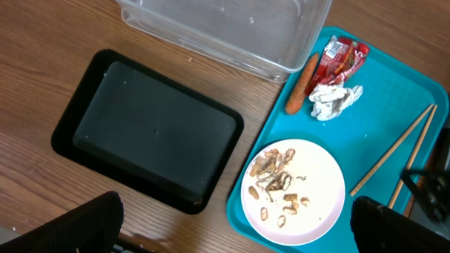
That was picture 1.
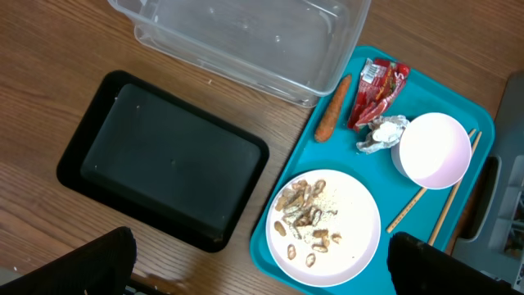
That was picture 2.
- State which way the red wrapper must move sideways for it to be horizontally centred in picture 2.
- left
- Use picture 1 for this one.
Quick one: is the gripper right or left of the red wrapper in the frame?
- left
